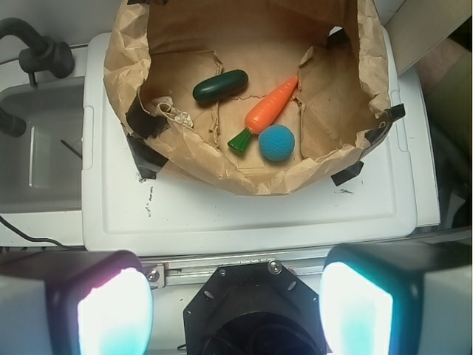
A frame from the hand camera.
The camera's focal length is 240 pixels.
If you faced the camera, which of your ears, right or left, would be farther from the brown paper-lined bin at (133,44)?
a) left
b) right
a
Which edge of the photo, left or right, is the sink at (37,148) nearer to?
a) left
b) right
a
